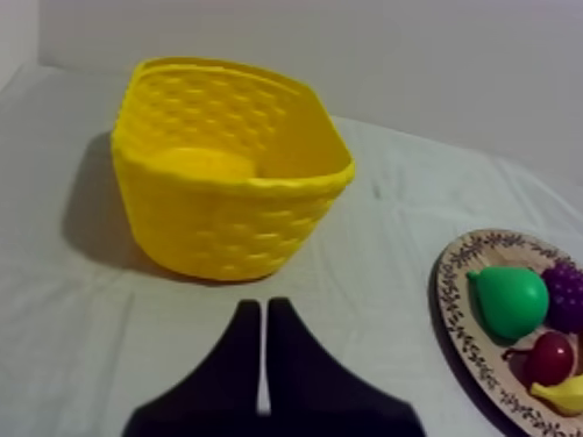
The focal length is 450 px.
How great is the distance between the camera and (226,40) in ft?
2.081

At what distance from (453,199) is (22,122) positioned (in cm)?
58.3

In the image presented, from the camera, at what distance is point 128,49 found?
2.053 feet

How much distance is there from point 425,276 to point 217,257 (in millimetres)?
229

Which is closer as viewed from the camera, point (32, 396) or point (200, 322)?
point (32, 396)

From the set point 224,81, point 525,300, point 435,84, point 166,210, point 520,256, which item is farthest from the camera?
point 435,84

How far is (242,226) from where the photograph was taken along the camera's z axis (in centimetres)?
32.4

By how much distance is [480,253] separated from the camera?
499 millimetres

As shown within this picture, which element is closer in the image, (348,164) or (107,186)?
(348,164)

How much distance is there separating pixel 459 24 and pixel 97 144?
1.851 ft

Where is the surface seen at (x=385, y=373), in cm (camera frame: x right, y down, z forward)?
(7.8, 12.5, 34.5)

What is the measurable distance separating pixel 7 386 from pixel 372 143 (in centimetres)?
57.3

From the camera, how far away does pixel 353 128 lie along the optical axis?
69.1 centimetres

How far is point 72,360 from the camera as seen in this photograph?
27.8 cm

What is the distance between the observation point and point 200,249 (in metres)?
0.338

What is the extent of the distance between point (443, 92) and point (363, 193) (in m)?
0.286

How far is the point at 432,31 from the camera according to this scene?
0.643 metres

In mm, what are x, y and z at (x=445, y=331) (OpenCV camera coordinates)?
(146, 106, 399)

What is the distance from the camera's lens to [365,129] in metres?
0.697

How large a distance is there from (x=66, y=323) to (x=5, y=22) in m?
0.454

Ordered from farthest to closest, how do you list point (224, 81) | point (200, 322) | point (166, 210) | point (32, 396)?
point (224, 81) > point (200, 322) > point (166, 210) > point (32, 396)

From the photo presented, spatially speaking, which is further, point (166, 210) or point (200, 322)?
point (200, 322)

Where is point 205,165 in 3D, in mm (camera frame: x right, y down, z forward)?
(-97, -60, 502)
